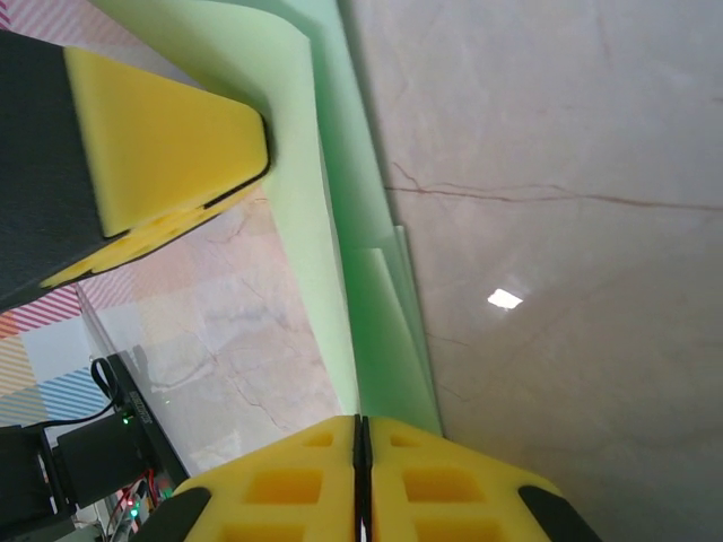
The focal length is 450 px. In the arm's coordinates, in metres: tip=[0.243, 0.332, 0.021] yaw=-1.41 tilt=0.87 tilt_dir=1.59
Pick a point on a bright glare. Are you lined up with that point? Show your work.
Bright glare: pixel (501, 298)
Where the gripper would land if it went straight down: (394, 421)
Gap right in the picture: about 0.021 m
Gap up in the picture: about 0.036 m
Picture right, in the arm's axes = (cos(yaw), sin(yaw)) = (cos(-1.41), sin(-1.41)) = (0.160, -0.987)
Picture up, in the arm's axes = (-sin(yaw), cos(yaw)) = (0.987, 0.160)
Move = gap right * picture right + gap up * picture up = 0.021 * (0.160, -0.987) + 0.036 * (0.987, 0.160) = (0.039, -0.015) m
Goal = tip + move = (0.243, 0.332) + (0.039, -0.015) = (0.282, 0.317) m
Distance to move = sqrt(0.039^2 + (-0.015)^2) = 0.042 m
Lined up (within 0.02 m)? 0.042 >= 0.02, so no
